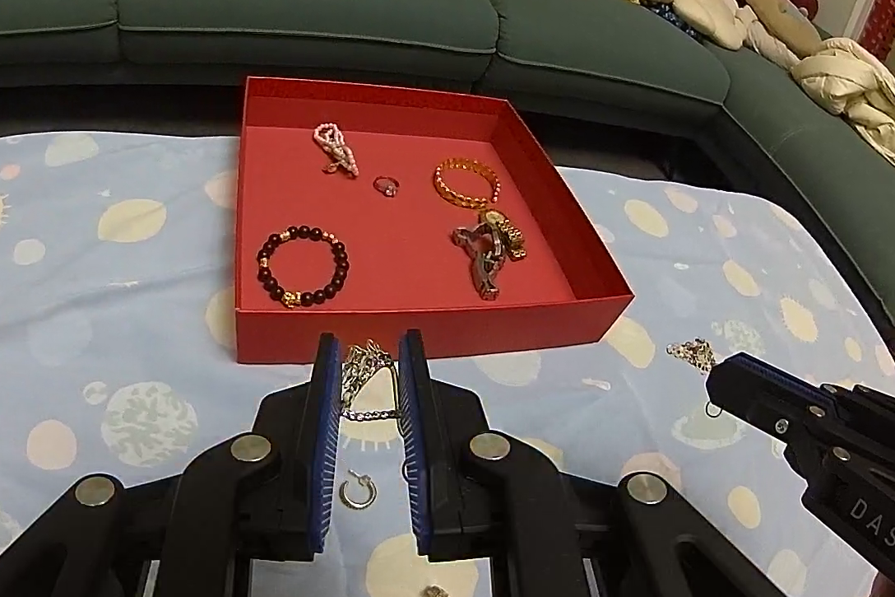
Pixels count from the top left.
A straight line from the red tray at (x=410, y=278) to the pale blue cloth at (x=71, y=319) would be 21.7 centimeters long.
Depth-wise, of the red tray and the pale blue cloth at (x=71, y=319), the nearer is the pale blue cloth.
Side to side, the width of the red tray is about 25.1 centimeters.
